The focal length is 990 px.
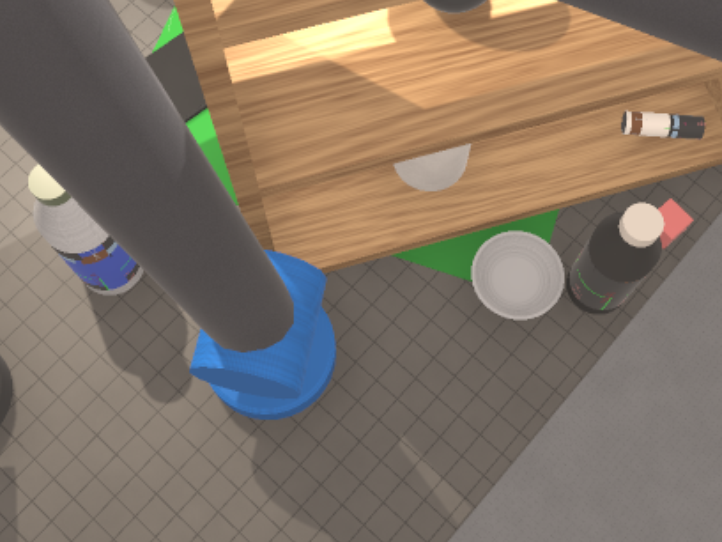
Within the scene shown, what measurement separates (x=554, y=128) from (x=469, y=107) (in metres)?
0.24

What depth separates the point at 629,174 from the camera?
0.88 m

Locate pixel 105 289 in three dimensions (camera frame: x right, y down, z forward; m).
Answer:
(-0.218, 0.016, 0.850)

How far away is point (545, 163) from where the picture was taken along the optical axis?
0.89 m

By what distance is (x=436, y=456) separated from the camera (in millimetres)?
822

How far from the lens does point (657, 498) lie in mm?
1686

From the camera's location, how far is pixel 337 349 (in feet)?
2.79

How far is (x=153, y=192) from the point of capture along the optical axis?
0.46 m

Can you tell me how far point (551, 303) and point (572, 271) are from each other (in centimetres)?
3.3

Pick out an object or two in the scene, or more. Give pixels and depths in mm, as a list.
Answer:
- bottle [80,238]: 740 mm
- block [673,222]: 856 mm
- battery [662,124]: 875 mm
- bowl [517,275]: 865 mm

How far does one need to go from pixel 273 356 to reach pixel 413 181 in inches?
9.33

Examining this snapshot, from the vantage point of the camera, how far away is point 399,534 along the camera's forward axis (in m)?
0.80

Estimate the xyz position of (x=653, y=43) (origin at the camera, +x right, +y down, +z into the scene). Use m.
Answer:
(0.209, -0.163, 0.699)

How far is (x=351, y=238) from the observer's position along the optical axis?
2.833ft
